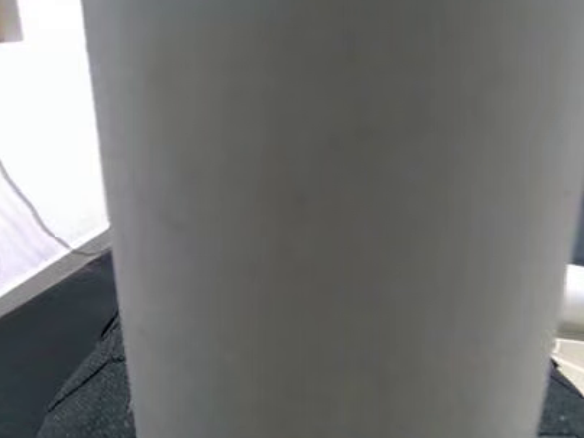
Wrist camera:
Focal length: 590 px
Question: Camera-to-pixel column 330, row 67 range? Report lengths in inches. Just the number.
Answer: 1.6

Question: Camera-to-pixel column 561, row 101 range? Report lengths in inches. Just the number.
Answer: 1.8

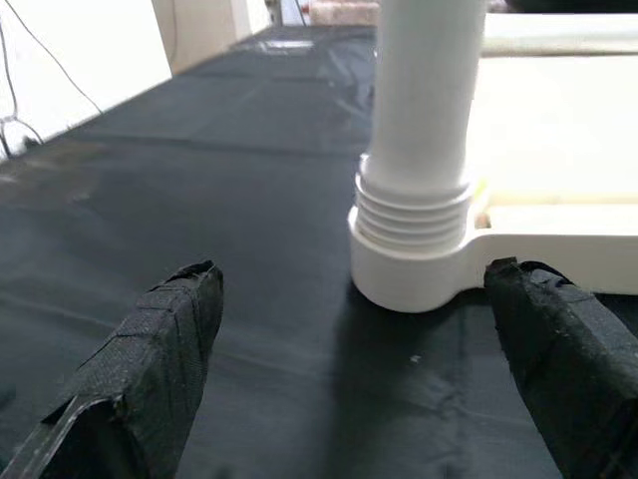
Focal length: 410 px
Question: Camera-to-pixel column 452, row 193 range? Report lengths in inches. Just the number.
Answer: 6.5

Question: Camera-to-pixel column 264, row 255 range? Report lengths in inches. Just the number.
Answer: 9.8

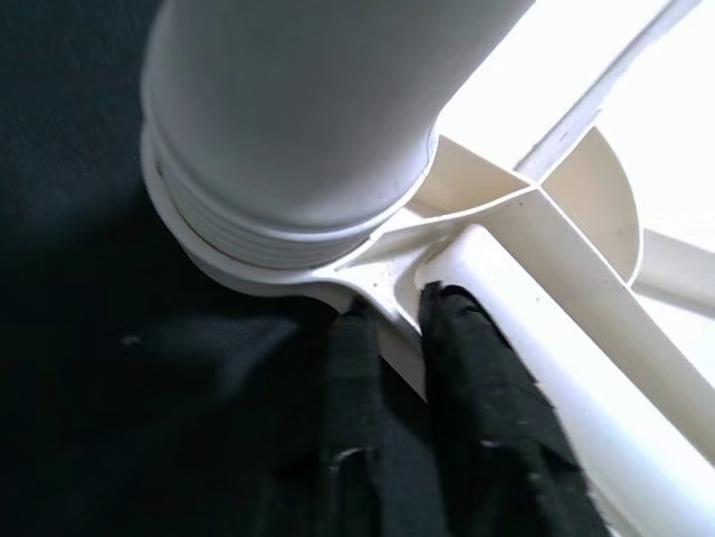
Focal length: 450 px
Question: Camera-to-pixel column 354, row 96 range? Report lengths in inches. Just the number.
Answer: 2.2

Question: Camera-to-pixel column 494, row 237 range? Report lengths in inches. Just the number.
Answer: 4.3

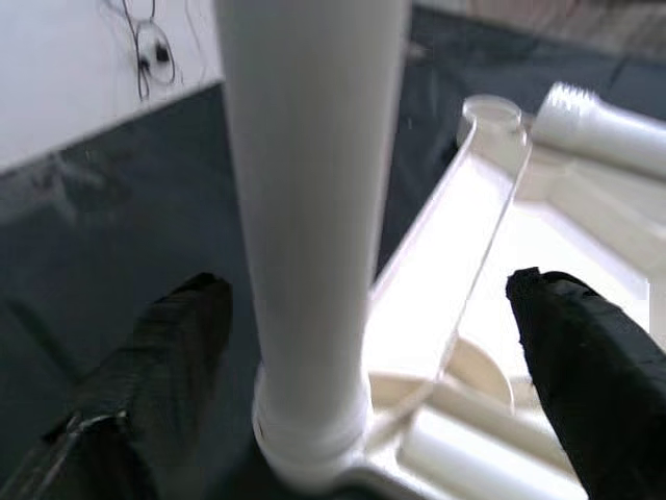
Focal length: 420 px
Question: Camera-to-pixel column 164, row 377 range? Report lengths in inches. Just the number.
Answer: 2.7

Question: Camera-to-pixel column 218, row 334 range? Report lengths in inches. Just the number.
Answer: 3.6

